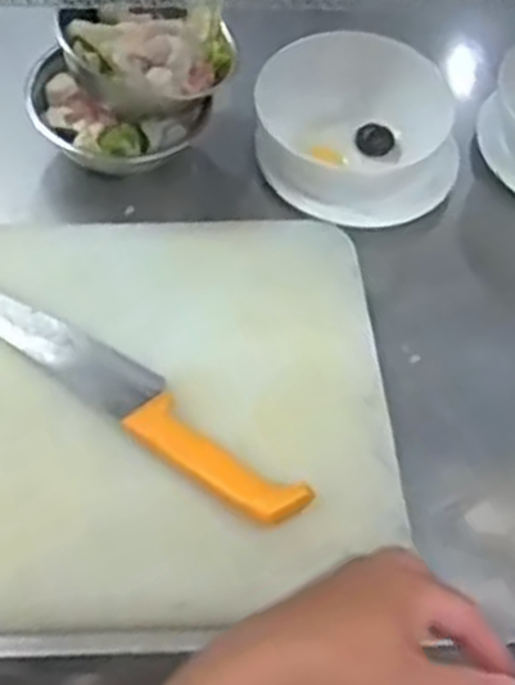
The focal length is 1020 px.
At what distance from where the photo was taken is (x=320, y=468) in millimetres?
762

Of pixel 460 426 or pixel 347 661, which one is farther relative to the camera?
pixel 460 426

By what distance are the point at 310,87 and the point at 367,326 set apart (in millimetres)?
253

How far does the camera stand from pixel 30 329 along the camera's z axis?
2.695ft

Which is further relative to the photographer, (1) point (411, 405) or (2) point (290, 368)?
(1) point (411, 405)

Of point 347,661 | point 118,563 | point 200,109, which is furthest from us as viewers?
point 200,109

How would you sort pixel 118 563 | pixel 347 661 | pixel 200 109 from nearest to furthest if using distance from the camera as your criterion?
pixel 347 661 → pixel 118 563 → pixel 200 109

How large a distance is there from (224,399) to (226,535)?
0.311ft

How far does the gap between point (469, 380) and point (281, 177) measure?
0.24 m

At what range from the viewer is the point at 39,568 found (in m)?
0.74

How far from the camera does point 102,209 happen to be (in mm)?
973

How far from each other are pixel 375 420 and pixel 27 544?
0.27m

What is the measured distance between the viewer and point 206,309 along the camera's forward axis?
2.741 ft

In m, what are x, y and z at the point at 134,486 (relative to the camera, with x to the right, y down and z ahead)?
(-0.090, 0.103, 0.761)

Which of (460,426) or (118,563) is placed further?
(460,426)

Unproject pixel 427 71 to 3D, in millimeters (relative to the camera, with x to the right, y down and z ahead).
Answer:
(158, -252, 936)

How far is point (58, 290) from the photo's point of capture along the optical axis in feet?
2.80

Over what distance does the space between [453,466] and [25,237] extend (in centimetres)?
40.6

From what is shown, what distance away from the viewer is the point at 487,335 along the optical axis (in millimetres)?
904

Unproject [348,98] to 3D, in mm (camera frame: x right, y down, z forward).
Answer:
(88, -233, 962)

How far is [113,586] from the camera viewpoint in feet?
2.41

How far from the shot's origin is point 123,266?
0.87 meters

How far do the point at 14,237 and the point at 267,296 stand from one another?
0.24 m
